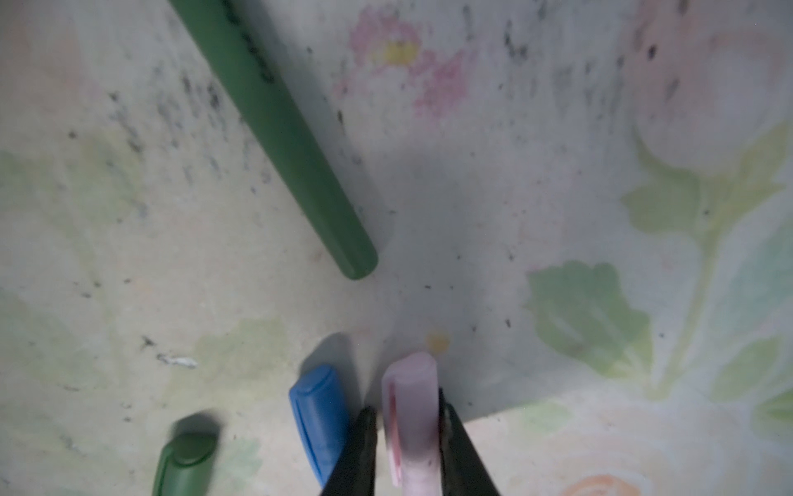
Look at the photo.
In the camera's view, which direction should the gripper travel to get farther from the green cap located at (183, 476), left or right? right
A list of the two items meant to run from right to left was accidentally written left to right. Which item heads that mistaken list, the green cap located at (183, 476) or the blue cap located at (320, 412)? the green cap
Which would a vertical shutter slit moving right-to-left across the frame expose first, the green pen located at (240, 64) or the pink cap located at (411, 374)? the pink cap
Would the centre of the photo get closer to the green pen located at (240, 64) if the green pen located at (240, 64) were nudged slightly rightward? yes
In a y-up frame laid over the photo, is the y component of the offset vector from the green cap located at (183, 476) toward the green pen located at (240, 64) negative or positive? positive
